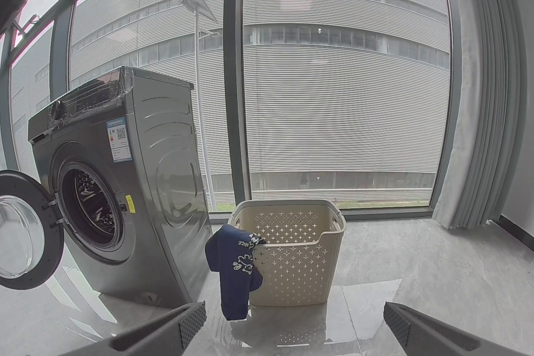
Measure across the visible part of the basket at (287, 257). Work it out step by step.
Physical size ≈ 41.7 cm
Opposite edges: (287, 200), (287, 306)
Apparent size = 306 - 200 = 106 px
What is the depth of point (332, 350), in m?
0.540
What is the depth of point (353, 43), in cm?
91.0
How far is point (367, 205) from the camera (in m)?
1.379
